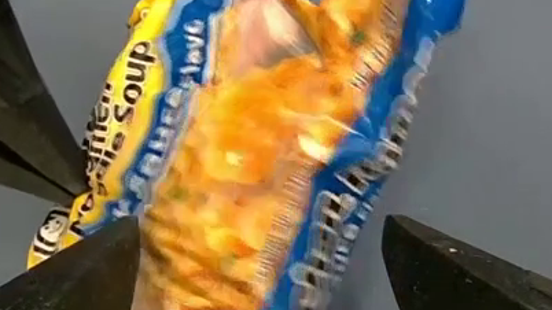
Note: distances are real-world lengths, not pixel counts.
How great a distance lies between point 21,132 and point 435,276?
0.403 feet

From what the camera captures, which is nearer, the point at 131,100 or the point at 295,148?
the point at 295,148

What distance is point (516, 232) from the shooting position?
4.58 inches

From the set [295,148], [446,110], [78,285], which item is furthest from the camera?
[446,110]

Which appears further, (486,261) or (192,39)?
(192,39)

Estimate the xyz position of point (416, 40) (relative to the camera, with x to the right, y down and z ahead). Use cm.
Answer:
(3.3, -2.7, 11.1)

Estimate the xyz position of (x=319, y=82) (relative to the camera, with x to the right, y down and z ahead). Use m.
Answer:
(0.010, -0.017, 0.110)

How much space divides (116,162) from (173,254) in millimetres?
38

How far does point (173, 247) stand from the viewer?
4.25 inches

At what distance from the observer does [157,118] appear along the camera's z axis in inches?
4.90

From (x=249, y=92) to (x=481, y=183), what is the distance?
0.064 metres

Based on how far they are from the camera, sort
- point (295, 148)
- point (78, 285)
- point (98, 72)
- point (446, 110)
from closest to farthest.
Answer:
point (78, 285)
point (295, 148)
point (446, 110)
point (98, 72)

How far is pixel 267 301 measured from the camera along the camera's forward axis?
0.335 feet

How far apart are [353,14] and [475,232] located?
0.063 m

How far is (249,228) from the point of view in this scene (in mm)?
105

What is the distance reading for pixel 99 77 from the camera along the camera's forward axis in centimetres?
18.3

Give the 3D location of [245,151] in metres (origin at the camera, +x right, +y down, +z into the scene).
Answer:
(-0.008, -0.001, 0.109)

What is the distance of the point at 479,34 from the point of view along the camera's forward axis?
0.131 meters

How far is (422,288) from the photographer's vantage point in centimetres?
9.2

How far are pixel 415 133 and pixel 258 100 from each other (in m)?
0.048

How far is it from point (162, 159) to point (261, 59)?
1.47 inches

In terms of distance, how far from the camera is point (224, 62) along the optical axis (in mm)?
119
